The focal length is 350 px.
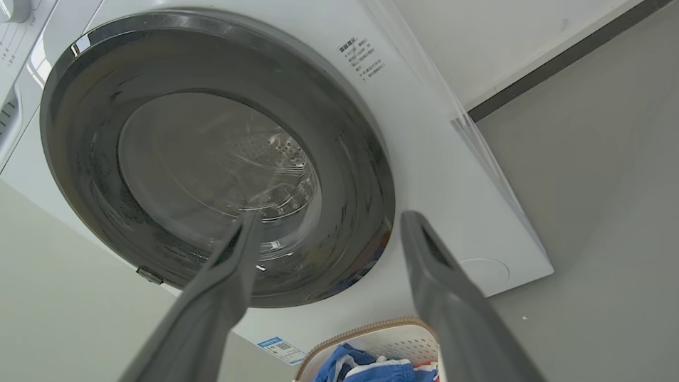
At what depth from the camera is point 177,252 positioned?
22.94 inches

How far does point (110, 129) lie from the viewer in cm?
44.5

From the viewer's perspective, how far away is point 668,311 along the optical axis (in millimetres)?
459

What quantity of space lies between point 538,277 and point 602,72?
56.7 cm

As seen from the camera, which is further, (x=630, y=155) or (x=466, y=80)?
(x=466, y=80)

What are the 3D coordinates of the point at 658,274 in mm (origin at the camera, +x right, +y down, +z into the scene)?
(449, 118, 495)

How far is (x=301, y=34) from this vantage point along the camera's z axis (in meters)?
0.369

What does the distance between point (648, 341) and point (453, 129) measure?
0.380m

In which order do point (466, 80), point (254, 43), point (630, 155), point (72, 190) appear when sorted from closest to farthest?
point (254, 43) → point (72, 190) → point (630, 155) → point (466, 80)

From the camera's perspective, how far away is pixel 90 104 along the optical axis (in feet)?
1.314

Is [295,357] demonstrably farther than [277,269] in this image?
Yes

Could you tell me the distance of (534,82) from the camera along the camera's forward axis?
0.952m

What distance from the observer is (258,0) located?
35.1 centimetres

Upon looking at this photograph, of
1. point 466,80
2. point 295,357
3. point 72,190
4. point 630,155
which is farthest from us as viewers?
point 466,80

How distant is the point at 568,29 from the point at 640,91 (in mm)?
250

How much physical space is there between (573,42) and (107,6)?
3.250 feet

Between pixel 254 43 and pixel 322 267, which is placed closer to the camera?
pixel 254 43

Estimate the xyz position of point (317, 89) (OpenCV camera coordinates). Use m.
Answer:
(-0.022, -0.101, 0.352)

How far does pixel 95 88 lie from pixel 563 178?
2.616ft

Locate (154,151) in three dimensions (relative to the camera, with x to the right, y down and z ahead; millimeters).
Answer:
(-273, -59, 508)

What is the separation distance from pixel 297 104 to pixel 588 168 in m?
0.615

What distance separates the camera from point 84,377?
1071mm

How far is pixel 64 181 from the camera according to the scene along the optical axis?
1.546 feet
